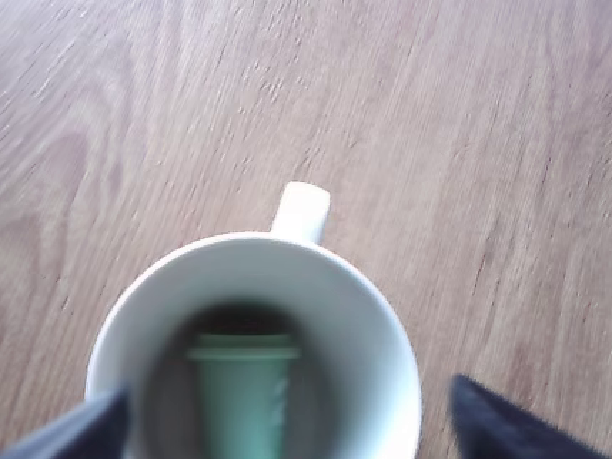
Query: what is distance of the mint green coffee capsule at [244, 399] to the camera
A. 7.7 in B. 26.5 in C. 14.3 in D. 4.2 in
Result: A
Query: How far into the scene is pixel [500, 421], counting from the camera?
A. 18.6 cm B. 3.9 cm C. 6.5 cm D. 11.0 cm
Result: D
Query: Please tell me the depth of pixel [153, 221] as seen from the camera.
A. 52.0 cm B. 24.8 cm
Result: B
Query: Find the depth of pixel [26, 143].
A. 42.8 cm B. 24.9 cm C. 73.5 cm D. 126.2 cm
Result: B
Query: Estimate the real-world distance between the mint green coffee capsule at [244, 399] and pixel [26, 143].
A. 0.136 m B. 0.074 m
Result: A
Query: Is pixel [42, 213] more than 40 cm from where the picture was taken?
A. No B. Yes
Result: A
